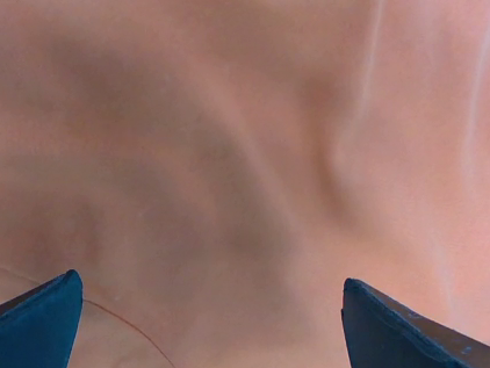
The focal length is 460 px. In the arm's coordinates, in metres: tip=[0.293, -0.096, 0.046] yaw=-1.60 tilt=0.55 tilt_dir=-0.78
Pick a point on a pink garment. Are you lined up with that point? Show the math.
Pink garment: at (221, 134)
Going straight down, the gripper lands at: (177, 237)
Offset right in the image ~ 0.017 m
Offset up in the image ~ 0.041 m
Image right, in the arm's axes = (cos(yaw), sin(yaw)) = (cos(-1.60), sin(-1.60)) = (-0.029, -1.000)
Image up, in the arm's axes = (-sin(yaw), cos(yaw)) = (1.000, -0.029)
Move = offset right * image right + offset up * image up = 0.017 * (-0.029, -1.000) + 0.041 * (1.000, -0.029) = (0.041, -0.018) m
Goal = tip + move = (0.293, -0.096) + (0.041, -0.018) = (0.334, -0.114) m
Length of the move = sqrt(0.041**2 + (-0.018)**2) = 0.045 m
Lined up (within 0.02 m)? 0.045 >= 0.02, so no
